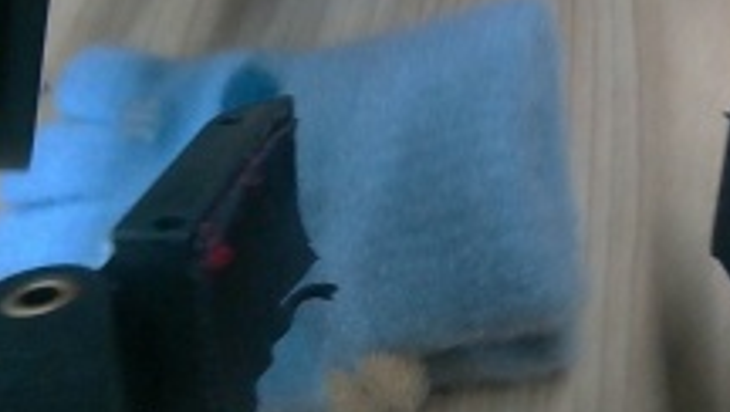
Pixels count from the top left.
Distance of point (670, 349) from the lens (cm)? 12.0 cm.
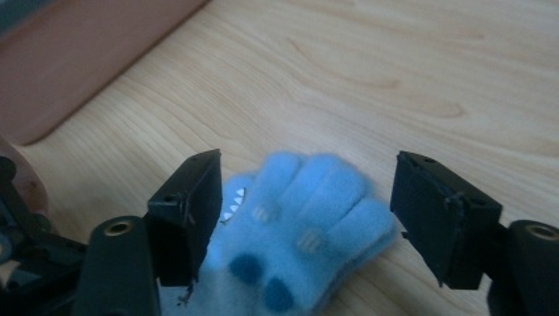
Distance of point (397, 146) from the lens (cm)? 16.4 cm.
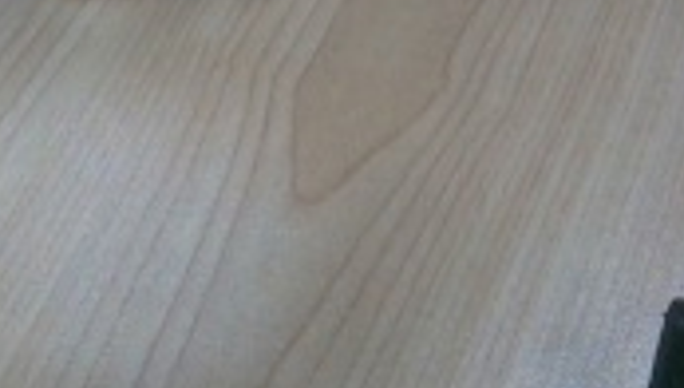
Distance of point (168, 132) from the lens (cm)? 14.3 cm.
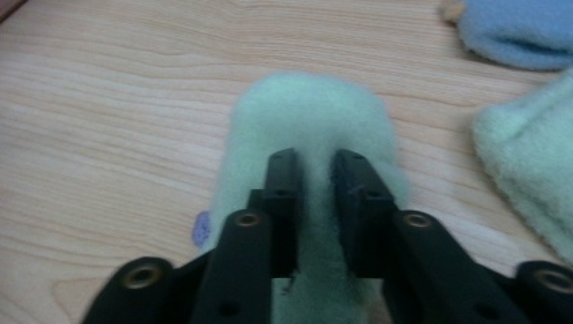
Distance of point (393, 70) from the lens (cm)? 15.0 cm.
